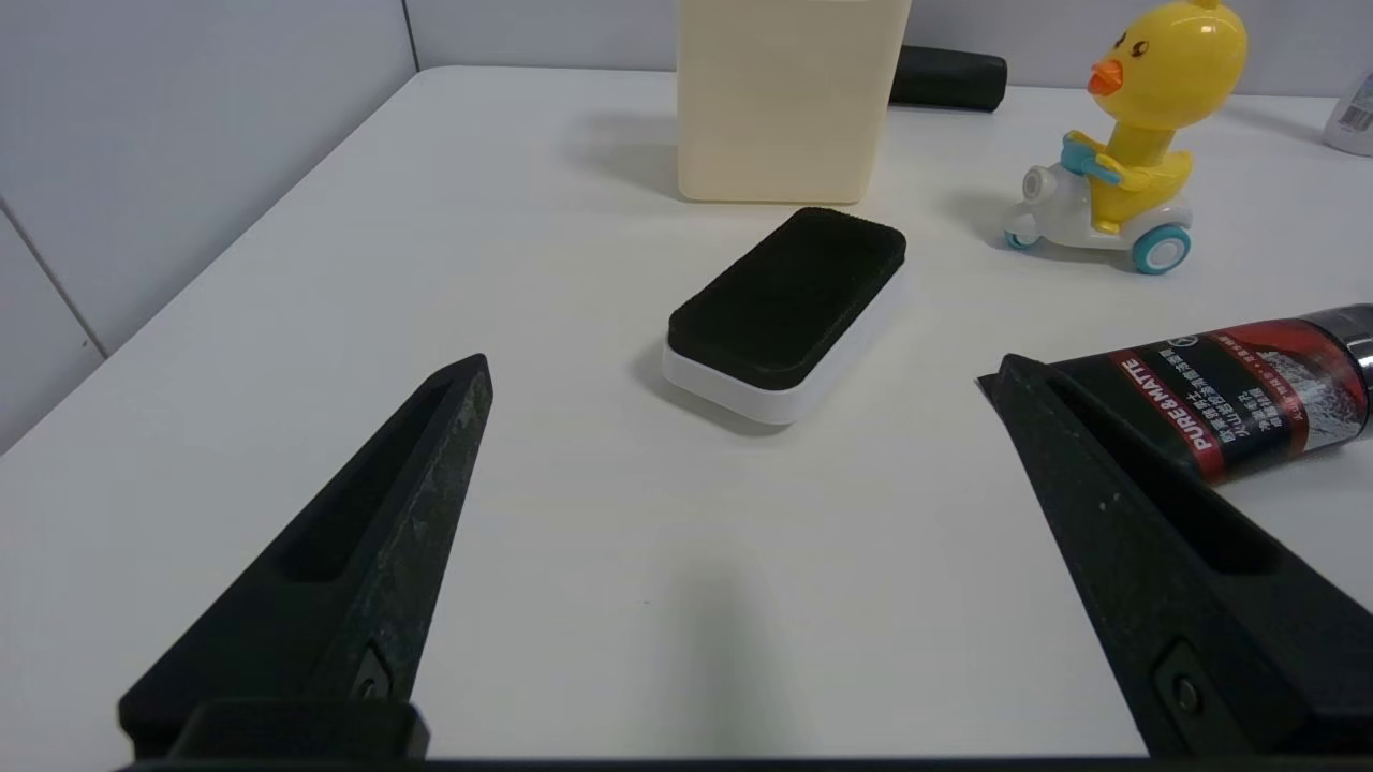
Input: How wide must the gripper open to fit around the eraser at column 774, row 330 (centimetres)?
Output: About 6.3 centimetres
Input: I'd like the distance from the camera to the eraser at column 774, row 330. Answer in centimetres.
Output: About 25.4 centimetres
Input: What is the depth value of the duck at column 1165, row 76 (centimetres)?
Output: About 29.4 centimetres
